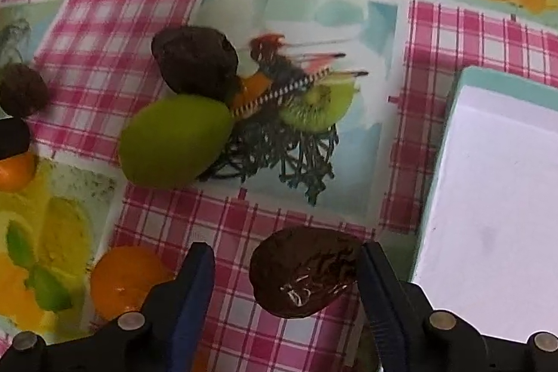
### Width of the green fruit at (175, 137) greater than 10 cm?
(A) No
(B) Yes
A

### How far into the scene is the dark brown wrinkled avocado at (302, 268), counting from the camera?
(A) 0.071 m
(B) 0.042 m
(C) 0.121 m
C

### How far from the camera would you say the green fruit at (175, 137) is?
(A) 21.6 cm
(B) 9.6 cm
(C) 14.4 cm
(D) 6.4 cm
C

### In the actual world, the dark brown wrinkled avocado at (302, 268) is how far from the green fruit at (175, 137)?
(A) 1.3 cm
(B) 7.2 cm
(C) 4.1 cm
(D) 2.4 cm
B

